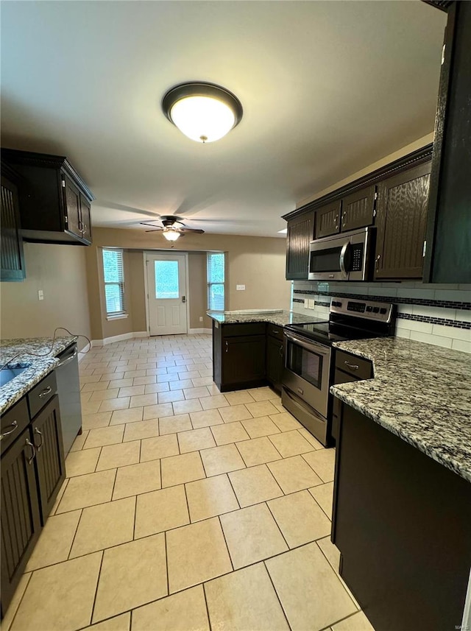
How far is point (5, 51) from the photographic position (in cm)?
118

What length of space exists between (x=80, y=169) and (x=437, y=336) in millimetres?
3472

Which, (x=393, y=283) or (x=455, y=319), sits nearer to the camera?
(x=455, y=319)

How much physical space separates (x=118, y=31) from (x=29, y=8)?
0.32 m

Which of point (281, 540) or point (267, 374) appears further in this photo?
point (267, 374)

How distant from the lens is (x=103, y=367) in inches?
166

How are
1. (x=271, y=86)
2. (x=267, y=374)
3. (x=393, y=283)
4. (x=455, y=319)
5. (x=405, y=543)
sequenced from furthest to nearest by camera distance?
(x=267, y=374) → (x=393, y=283) → (x=455, y=319) → (x=271, y=86) → (x=405, y=543)

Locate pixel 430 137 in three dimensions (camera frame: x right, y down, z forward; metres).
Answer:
(1.42, -1.29, 1.84)

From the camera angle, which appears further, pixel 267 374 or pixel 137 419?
pixel 267 374

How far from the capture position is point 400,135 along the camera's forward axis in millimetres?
1869

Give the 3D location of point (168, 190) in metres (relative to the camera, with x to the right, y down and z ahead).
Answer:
(-0.80, -1.50, 3.04)

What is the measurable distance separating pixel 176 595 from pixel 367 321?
7.66 ft

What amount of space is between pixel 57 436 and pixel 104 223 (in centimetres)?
425

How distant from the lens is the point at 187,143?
6.50ft

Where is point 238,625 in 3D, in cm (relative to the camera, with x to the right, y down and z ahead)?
(1, 132, 108)

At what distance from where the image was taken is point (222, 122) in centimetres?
157

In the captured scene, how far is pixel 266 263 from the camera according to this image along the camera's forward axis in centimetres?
652

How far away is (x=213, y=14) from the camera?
1.01 metres

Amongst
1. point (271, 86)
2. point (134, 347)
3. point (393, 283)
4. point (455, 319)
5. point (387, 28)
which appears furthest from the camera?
point (134, 347)

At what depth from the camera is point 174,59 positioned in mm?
1224

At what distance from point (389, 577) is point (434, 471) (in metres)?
0.53

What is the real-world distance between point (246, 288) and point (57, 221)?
465 cm

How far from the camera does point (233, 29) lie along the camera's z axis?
1.07 metres
